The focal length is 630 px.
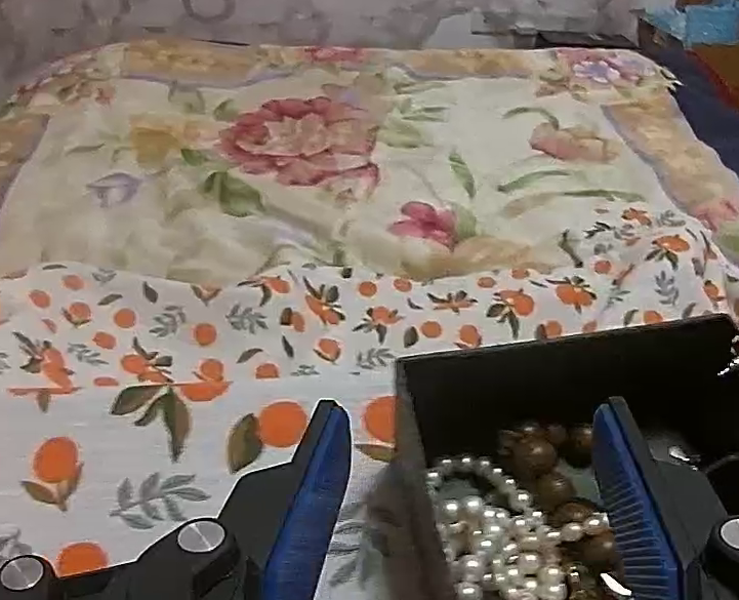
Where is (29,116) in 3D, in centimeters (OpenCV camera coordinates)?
(-60.2, -29.8, 94.7)

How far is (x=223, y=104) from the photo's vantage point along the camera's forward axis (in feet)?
3.525

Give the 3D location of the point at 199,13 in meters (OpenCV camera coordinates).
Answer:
(-0.558, -0.867, 1.774)

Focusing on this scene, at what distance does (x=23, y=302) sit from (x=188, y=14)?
1588 millimetres

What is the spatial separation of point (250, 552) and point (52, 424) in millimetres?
200

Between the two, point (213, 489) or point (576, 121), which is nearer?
point (213, 489)

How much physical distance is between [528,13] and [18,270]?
1.776 meters

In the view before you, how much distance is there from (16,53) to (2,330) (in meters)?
1.833

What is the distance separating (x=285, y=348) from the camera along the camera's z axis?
578mm

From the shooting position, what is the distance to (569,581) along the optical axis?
17.4 cm

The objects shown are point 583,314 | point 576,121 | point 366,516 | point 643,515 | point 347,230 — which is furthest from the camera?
point 576,121

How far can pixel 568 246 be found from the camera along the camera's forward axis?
750 millimetres

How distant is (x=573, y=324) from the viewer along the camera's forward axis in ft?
2.118

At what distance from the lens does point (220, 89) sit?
43.53 inches

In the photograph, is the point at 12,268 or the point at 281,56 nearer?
the point at 12,268

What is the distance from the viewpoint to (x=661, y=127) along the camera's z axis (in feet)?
3.382

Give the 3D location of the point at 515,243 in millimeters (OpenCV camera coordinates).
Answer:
(183, -71, 780)

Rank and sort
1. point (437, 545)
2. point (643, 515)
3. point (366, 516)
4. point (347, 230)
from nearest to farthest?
point (643, 515), point (437, 545), point (366, 516), point (347, 230)

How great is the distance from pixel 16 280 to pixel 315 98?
709 millimetres

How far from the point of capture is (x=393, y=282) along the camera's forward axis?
2.307 feet

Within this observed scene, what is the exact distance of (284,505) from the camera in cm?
9.3

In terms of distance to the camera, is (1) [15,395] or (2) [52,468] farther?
(1) [15,395]

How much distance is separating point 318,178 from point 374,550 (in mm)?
733
